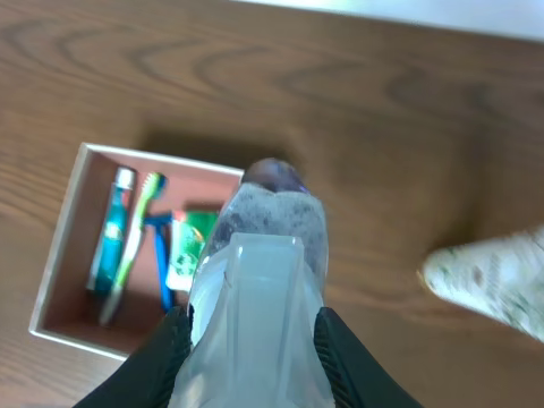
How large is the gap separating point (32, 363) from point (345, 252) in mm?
390

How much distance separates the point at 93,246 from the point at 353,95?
0.354 metres

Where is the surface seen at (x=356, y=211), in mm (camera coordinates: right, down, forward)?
(96, 8, 426)

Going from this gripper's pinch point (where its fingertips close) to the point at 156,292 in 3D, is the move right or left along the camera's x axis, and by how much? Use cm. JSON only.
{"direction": "left", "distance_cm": 12.8}

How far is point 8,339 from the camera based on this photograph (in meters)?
0.425

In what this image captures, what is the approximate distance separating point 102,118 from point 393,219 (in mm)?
382

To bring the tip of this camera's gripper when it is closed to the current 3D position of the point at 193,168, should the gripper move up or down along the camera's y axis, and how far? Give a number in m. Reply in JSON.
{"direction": "up", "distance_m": 0.071}

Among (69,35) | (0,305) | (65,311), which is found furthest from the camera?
(69,35)

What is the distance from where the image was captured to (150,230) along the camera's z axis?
0.434 m

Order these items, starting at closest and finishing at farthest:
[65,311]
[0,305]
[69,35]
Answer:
[65,311], [0,305], [69,35]

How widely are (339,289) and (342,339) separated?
348mm

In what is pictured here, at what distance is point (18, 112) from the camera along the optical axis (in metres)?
0.476

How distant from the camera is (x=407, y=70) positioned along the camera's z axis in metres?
0.451

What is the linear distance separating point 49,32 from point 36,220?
266 millimetres

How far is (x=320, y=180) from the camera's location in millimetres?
434

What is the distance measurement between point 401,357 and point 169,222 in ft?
0.973

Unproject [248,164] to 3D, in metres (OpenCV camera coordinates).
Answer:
(-0.028, -0.047, 0.443)

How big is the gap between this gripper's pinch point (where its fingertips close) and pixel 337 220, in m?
0.341

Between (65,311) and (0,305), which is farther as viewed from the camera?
(0,305)

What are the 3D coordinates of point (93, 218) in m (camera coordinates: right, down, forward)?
(-0.199, 0.016, 0.400)

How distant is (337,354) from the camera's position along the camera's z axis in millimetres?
71

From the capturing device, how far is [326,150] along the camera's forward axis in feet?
1.445

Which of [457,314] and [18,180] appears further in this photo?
[18,180]

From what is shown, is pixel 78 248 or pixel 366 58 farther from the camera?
pixel 366 58

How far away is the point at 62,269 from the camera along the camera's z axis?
0.362m

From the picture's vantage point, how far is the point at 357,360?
0.068m

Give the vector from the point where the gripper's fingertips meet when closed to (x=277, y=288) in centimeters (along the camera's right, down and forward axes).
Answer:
(0.6, -1.5, -0.8)
